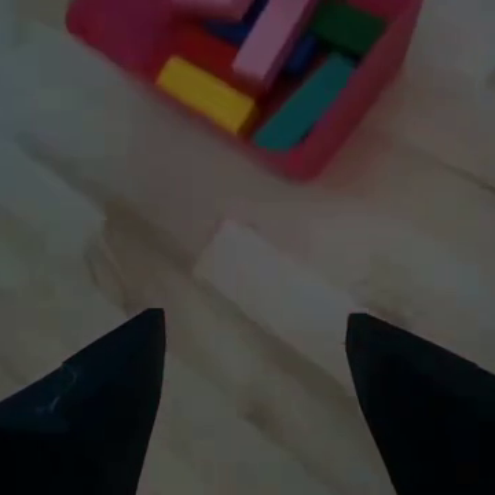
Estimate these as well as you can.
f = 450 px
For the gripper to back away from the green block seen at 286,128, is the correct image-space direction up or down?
Down.
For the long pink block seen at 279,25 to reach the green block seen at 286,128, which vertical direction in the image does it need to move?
Down.
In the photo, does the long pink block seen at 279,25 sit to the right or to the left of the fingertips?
Right.
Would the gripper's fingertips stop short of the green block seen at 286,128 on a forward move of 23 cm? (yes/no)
No.
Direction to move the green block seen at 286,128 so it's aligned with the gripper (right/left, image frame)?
Left.
